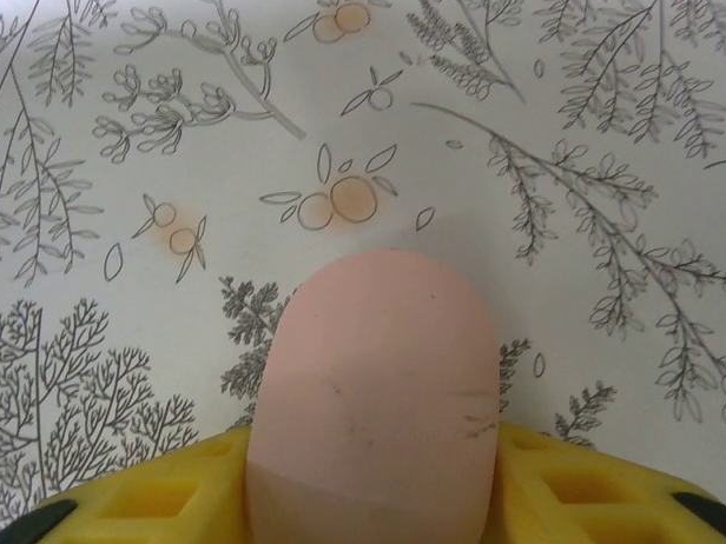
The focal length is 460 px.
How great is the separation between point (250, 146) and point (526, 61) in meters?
0.078

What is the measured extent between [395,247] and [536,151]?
45mm

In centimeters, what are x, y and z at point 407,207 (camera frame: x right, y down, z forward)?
(1.1, -1.6, 11.4)

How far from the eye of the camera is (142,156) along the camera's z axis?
0.121m

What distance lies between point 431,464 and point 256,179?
80 millimetres

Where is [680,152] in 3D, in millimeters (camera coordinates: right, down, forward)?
(81, -30, 115)

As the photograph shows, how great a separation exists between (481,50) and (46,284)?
0.129 metres

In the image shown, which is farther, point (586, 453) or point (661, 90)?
point (661, 90)

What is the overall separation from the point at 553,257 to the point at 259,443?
0.252 ft

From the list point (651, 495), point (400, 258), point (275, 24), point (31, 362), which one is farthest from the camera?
point (275, 24)

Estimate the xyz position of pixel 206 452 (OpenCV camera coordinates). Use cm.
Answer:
(-2.7, 3.1, 8.0)

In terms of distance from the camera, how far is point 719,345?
10.1 cm

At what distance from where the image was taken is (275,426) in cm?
7.6

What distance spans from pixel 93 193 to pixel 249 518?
0.294ft

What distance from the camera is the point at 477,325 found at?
0.081 metres

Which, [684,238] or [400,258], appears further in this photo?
[684,238]

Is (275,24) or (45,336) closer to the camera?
(45,336)

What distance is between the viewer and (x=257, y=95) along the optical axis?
125 millimetres

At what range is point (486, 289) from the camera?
4.20 inches

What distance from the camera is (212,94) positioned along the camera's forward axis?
0.413ft

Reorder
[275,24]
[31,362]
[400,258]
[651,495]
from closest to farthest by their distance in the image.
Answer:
[651,495] < [400,258] < [31,362] < [275,24]

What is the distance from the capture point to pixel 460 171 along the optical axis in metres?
0.116

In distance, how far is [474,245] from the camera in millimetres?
110
